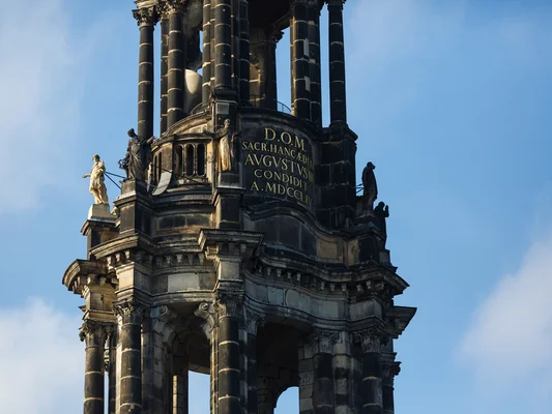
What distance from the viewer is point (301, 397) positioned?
69.0 meters

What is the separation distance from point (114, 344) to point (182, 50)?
438 inches

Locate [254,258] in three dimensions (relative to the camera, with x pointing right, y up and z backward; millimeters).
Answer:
(-666, -1569, -67250)

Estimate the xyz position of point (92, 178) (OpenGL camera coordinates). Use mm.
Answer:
(-5940, 923, -71189)

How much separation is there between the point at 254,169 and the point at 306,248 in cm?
311

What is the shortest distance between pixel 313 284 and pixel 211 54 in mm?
8587

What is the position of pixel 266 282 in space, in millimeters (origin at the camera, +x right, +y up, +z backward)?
(-290, -2333, -68250)

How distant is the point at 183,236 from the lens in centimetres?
6794

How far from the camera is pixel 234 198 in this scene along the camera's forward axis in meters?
67.6

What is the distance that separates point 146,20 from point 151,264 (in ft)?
37.1

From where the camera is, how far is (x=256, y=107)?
71.4m

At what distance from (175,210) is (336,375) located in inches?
283

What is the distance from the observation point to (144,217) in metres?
68.1

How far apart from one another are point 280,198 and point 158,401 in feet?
25.7

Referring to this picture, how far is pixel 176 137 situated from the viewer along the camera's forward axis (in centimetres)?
6994

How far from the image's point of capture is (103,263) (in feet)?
225

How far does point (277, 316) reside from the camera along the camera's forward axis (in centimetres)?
6825

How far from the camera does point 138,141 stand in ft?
226
